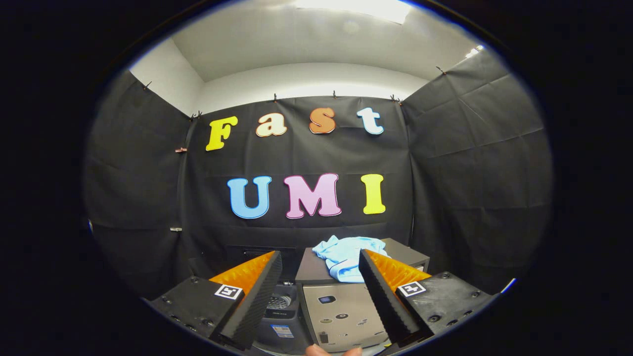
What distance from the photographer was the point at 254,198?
987 mm

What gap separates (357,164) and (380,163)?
163 mm

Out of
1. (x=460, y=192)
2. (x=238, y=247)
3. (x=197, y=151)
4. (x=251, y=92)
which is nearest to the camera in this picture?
(x=460, y=192)

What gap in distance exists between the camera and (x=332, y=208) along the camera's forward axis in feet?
3.290

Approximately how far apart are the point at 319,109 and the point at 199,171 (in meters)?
1.095

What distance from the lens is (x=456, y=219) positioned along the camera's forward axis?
66.9cm

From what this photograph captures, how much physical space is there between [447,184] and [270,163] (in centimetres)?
114.4

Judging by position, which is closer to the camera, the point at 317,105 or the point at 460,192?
the point at 460,192

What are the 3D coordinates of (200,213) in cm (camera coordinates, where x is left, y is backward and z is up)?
(89.2, -93.7, -24.6)

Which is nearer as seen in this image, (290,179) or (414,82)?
(290,179)

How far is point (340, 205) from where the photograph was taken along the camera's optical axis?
1009 millimetres

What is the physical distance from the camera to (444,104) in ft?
2.239

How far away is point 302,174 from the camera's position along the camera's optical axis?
41.03 inches

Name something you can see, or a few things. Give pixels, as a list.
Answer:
- ceiling (296, 50)
- washing machine (341, 306)

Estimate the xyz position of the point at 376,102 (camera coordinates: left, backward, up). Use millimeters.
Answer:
(-475, -1175, 823)

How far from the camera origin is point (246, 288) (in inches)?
2.92

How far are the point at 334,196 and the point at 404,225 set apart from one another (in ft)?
1.818

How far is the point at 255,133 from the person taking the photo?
3.555ft
